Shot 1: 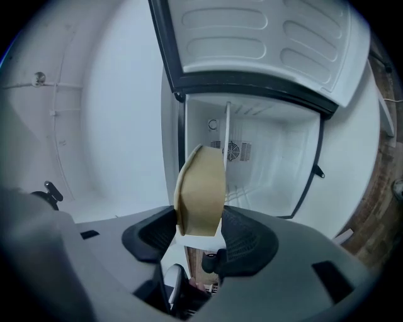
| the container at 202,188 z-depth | 9cm |
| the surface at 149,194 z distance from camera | 72cm |
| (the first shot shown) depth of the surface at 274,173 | 40cm |
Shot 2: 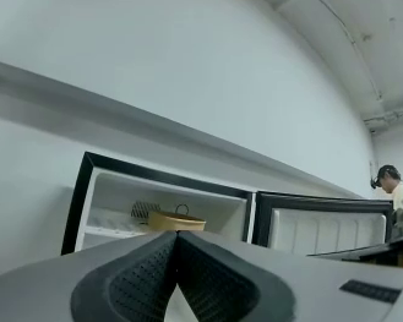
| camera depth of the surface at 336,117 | 179cm |
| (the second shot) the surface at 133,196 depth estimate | 52cm |
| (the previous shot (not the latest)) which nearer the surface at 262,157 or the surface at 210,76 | the surface at 210,76 |
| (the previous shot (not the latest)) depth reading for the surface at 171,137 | 66cm |
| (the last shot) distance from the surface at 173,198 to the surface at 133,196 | 13cm |
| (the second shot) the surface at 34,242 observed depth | 50cm |
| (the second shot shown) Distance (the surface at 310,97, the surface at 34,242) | 200cm |
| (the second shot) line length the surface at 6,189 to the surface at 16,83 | 41cm |
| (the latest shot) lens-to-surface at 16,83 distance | 46cm |
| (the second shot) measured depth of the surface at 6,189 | 45cm |
